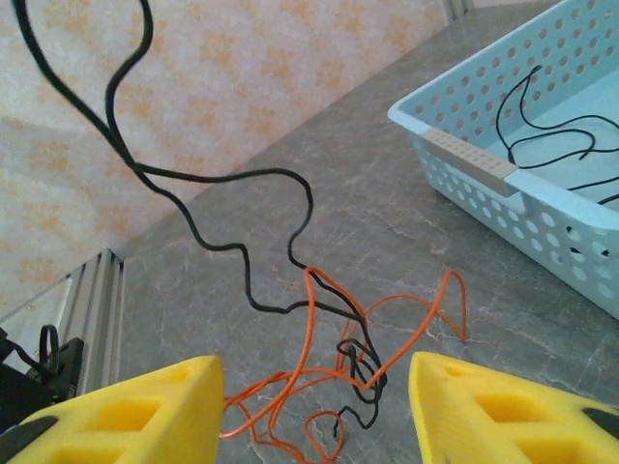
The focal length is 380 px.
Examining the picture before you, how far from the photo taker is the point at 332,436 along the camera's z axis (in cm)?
21.7

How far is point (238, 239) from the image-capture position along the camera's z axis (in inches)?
17.17

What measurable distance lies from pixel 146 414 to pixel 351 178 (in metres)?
0.366

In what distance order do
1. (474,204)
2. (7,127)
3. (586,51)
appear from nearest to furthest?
(474,204), (586,51), (7,127)

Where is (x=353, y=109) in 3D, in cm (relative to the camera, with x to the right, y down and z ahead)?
(5.9, -17.6, 55.9)

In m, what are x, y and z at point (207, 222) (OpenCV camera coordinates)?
(-0.142, -0.008, 0.508)

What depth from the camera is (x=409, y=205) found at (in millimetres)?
337

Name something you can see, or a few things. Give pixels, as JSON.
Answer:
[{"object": "black cable", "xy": [195, 178]}]

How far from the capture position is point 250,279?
1.204 feet

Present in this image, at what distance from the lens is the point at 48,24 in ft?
1.533

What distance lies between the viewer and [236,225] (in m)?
0.463

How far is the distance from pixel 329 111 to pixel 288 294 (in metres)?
0.365

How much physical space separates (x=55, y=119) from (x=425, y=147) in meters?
0.508

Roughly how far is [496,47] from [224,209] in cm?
36.2

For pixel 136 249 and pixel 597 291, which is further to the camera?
pixel 136 249

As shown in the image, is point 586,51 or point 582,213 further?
point 586,51

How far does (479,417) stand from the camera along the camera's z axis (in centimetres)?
6.2

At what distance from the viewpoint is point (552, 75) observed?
0.323 meters
